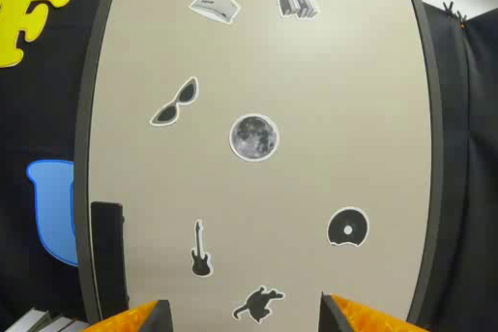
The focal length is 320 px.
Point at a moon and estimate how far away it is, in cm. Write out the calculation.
Pixel: (254, 138)
Opposite edges: (229, 137), (278, 137)
Size in the image = 278 - 229 = 49 px
Physical size ~ 4.6 cm
Depth = focal length * physical size / size in the image = 320 * 4.6 / 49 = 30.0 cm
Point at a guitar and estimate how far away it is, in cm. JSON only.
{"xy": [197, 255], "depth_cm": 29.1}
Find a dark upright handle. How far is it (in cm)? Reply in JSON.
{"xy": [109, 258], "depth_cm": 27.1}
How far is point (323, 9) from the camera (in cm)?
30.3
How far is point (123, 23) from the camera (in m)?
0.291
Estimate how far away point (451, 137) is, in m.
0.792
